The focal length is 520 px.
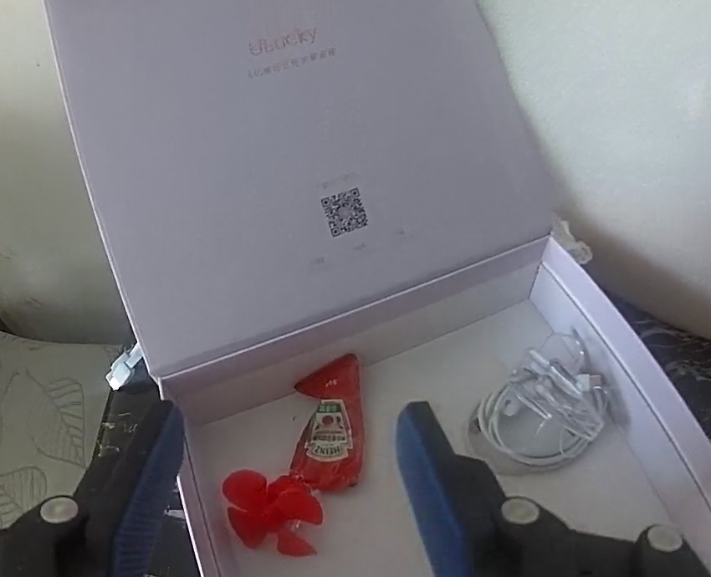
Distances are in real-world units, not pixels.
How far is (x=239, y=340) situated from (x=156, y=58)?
14.2cm

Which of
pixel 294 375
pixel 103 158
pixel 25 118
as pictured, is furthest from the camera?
pixel 25 118

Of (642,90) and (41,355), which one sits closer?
(642,90)

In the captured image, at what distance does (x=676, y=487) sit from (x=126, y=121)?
32.5cm

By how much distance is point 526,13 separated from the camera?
238 millimetres

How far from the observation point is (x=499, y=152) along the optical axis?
25.6cm

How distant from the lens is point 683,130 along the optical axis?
217mm

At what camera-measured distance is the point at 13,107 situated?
0.438m

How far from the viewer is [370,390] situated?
10.98 inches

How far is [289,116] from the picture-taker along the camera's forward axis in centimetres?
23.0

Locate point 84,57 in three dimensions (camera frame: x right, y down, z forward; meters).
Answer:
(-0.130, -0.114, 0.207)

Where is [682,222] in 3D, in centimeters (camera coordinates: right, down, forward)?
(18.6, -3.5, 24.7)

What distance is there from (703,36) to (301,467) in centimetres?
29.7

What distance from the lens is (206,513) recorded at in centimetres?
21.3

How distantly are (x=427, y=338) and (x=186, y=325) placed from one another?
0.444 feet

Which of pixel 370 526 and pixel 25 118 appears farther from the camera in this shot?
pixel 25 118

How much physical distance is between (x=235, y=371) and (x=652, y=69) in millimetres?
260

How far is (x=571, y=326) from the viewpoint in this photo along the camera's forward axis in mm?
274

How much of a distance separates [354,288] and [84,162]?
14.2 cm

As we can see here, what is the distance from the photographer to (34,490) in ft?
1.674

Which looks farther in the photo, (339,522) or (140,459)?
(339,522)

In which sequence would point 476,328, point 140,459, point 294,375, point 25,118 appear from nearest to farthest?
point 140,459
point 294,375
point 476,328
point 25,118

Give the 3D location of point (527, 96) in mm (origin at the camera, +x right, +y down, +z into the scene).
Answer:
(96, -103, 256)
